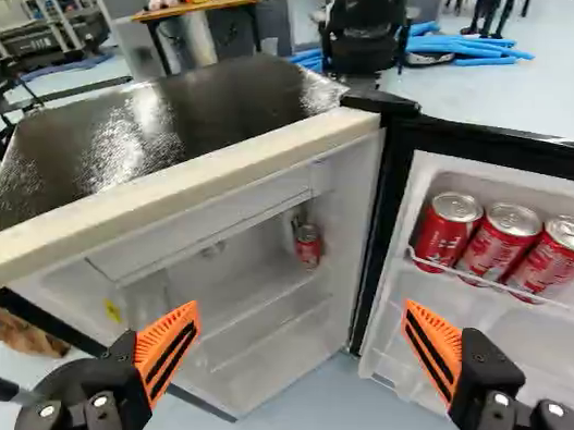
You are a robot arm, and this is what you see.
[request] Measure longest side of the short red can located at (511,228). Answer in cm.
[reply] 9.4 cm
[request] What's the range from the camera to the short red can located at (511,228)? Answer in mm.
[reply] 277 mm
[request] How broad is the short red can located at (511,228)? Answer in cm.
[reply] 5.3 cm
